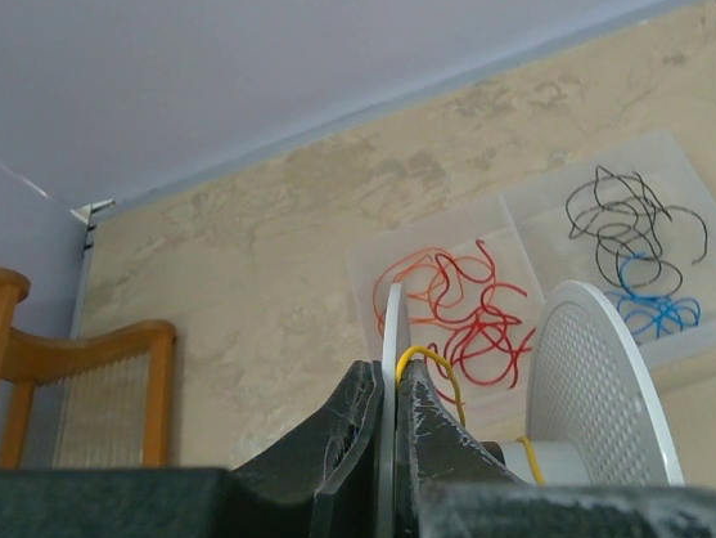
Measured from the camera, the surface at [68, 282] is 29 inches away.
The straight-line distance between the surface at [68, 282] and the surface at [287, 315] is 14 inches.
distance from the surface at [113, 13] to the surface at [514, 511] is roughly 25 inches
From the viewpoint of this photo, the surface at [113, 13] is 22 inches away.
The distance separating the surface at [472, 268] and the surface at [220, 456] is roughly 11 inches.
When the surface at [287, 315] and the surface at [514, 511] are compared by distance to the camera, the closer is the surface at [514, 511].
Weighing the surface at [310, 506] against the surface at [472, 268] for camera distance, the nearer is the surface at [310, 506].
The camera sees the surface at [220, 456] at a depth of 20 inches.
